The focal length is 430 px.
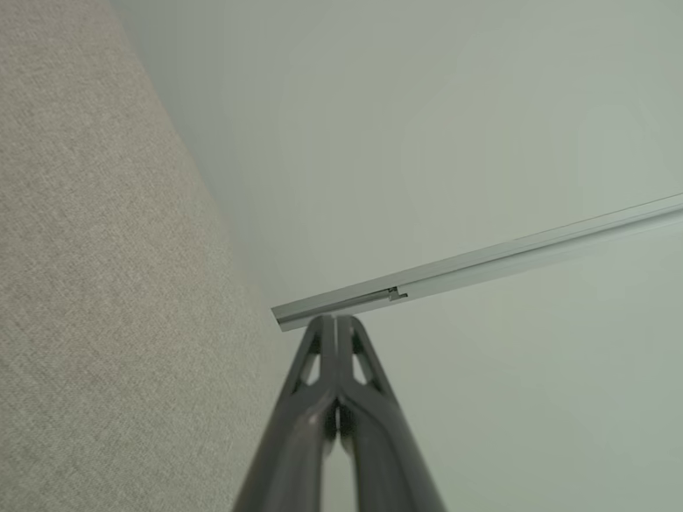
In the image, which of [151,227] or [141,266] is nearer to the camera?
[141,266]

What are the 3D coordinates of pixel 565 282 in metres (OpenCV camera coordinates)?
(0.408, 0.048, 0.776)

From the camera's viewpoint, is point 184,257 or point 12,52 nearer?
point 12,52

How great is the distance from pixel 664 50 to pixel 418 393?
71.5 cm

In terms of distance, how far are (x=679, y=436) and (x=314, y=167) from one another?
1013 mm

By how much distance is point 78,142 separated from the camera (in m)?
0.248

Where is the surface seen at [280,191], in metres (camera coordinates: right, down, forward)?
(-0.098, -0.105, 0.717)

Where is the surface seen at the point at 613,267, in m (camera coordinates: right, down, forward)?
(0.486, 0.020, 0.759)

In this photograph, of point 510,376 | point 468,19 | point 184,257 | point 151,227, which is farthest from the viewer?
point 510,376

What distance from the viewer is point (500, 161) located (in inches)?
27.22

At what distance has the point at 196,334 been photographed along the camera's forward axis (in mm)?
295

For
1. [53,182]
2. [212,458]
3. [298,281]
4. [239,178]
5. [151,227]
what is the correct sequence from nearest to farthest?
[53,182]
[212,458]
[151,227]
[239,178]
[298,281]

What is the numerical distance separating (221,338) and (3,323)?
0.172 metres

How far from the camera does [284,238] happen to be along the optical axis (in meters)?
0.753

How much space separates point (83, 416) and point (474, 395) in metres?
0.847

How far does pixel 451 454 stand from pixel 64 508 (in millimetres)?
970

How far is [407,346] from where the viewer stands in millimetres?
850

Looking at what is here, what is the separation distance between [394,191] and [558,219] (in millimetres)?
284

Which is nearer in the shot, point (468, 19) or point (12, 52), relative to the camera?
point (12, 52)

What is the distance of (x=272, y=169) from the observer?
2.304 feet

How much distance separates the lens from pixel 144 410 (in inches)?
8.71

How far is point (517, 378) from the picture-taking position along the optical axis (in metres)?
0.872

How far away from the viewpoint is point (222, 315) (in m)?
0.346
